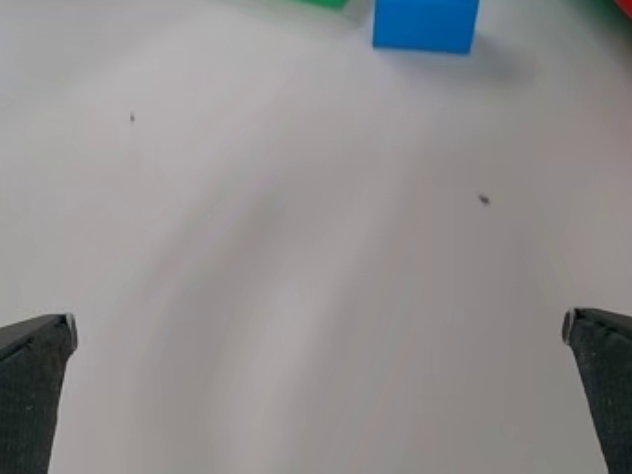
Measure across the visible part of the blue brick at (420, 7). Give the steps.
Real size ≈ 3.1 cm
Edges: (376, 4), (476, 12)
Size in pixels = √((476 - 376)² + (12 - 4)²) = 100 px
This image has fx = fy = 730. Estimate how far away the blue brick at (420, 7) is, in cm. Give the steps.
Distance = focal length · real size / size in pixels = 730 · 3.1 / 100 = 22.6 cm
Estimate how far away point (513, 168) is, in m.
0.212
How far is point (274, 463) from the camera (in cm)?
16.3
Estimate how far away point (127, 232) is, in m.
0.208
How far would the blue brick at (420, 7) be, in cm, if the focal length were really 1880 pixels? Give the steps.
Distance = focal length · real size / size in pixels = 1880 · 3.1 / 100 = 58.3 cm
